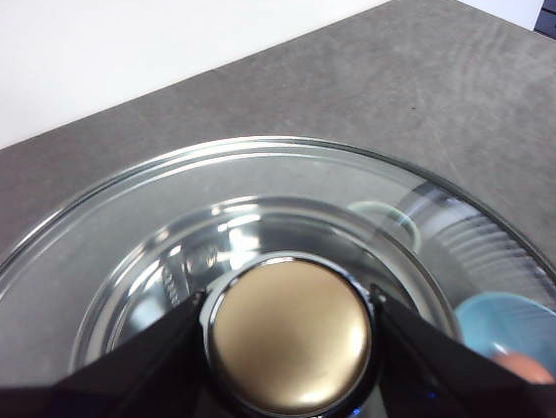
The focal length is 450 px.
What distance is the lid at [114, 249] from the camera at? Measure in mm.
181 mm
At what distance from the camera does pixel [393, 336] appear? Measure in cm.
10.1 cm
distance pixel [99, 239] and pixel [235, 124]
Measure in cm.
49.6 cm
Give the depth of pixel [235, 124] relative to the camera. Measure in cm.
65.9 cm
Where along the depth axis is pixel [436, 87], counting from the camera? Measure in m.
0.714 m
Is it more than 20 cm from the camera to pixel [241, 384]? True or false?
False
